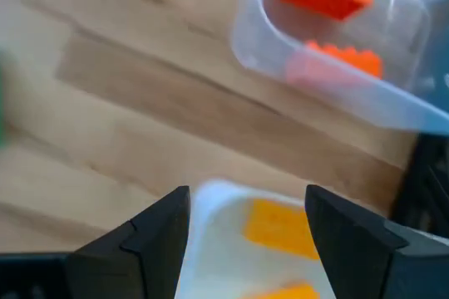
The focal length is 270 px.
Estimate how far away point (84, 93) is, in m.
0.186
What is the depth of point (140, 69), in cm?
19.4
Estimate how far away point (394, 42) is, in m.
0.247
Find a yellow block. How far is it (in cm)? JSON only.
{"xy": [276, 228], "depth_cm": 22.7}
